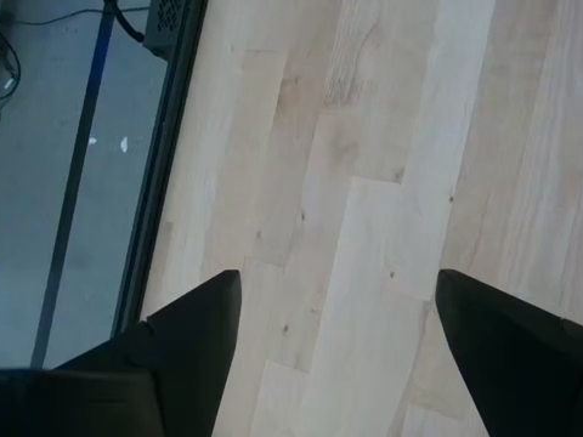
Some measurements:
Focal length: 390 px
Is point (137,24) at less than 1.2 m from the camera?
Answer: No
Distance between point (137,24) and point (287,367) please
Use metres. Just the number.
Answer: 1.605
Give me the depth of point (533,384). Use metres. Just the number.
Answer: 0.066
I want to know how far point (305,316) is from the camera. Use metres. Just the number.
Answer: 0.382
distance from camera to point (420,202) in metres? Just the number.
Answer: 0.351
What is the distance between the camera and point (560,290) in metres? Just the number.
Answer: 0.306
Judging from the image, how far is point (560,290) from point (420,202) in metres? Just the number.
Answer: 0.132
